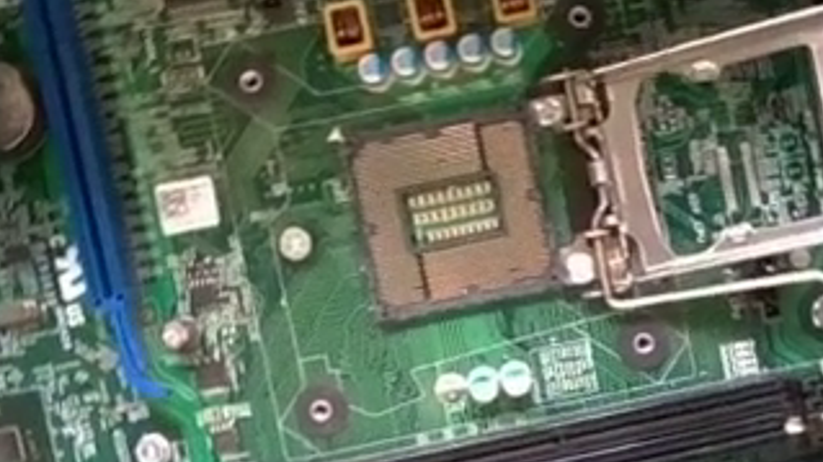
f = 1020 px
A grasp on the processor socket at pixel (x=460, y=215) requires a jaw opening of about 3.9 cm.
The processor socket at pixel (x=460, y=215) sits 22.9 cm from the camera.
